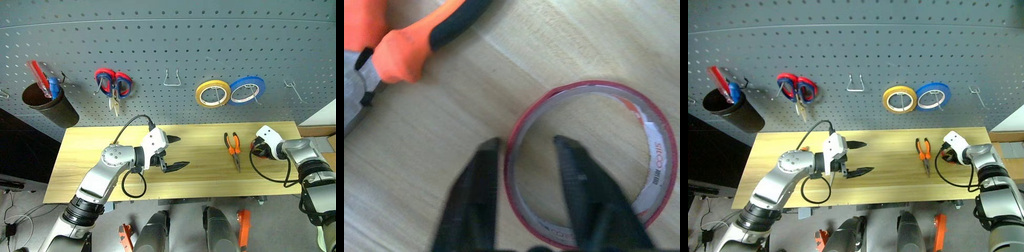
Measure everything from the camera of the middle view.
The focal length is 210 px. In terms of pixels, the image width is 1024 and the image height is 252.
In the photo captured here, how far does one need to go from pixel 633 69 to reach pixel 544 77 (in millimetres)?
48

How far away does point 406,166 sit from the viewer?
0.116 metres

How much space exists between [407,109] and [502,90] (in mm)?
51

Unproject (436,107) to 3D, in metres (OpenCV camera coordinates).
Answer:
(-0.038, -0.010, 0.109)

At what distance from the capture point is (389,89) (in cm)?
10.4

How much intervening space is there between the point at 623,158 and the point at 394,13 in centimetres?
14.0

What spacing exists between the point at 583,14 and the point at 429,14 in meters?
0.076

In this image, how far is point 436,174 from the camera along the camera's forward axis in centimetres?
11.7

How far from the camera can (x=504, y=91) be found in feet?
0.358

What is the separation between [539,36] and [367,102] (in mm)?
91

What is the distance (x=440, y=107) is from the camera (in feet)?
0.358

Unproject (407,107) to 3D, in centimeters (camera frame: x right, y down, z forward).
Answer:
(-5.3, -0.9, 10.7)

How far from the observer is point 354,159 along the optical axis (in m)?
0.114

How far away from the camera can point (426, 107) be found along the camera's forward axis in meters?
0.108

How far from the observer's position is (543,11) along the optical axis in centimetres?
10.3

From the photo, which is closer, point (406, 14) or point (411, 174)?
point (406, 14)

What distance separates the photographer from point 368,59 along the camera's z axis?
90 millimetres

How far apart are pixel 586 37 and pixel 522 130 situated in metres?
0.058

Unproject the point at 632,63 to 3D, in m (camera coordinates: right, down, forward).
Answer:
(0.066, -0.033, 0.109)
